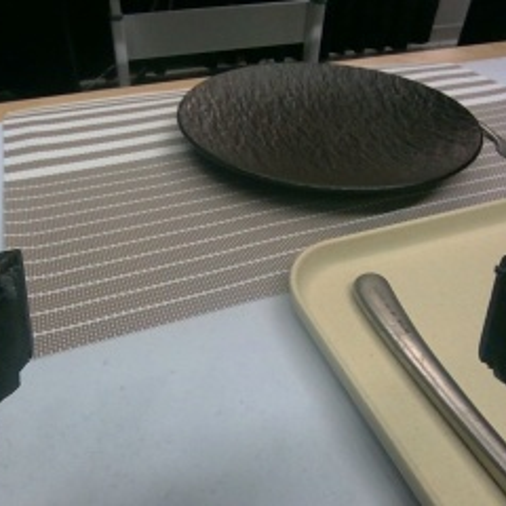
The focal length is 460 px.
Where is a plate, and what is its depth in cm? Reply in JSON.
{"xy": [310, 125], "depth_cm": 34.5}
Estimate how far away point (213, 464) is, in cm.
15.8
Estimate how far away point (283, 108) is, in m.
0.36
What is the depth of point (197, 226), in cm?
25.9
